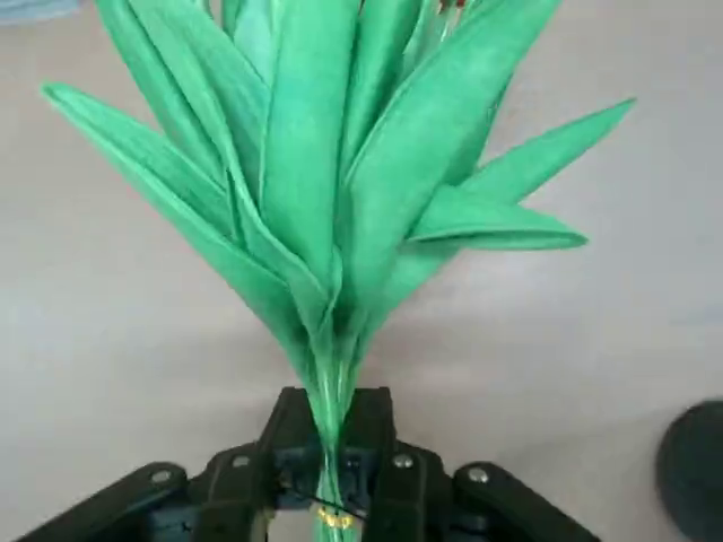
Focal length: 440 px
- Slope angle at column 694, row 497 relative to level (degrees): 20
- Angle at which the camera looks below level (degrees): 85
